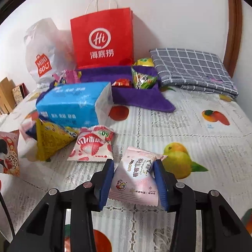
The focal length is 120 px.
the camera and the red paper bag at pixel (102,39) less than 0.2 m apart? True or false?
false

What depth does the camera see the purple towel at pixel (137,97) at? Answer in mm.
246 mm

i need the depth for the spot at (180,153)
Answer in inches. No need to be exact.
6 in

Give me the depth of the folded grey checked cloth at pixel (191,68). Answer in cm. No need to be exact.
36 cm

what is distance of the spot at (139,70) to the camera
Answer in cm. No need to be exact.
39 cm

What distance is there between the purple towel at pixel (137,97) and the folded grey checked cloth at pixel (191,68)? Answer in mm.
297 mm

